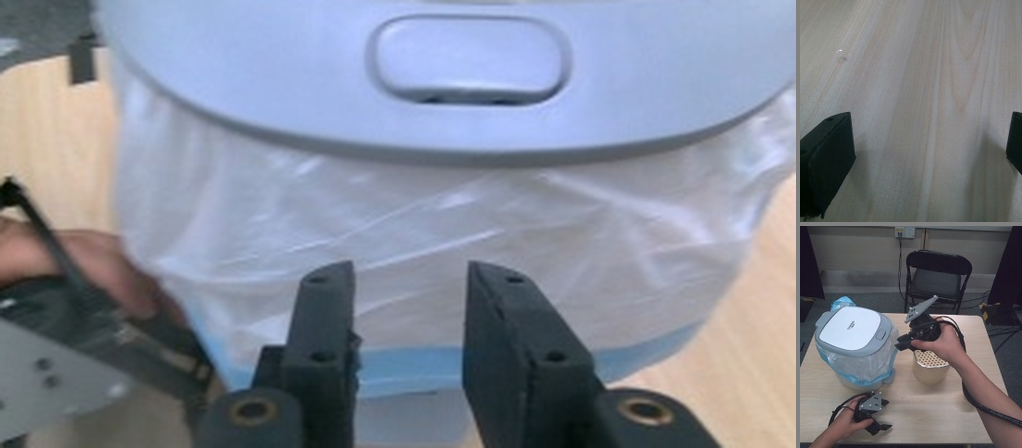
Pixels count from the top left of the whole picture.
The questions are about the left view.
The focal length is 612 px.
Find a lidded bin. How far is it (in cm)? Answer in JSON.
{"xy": [467, 68], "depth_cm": 12.6}
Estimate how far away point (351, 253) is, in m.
0.145
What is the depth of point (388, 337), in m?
0.178
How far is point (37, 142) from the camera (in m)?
0.445
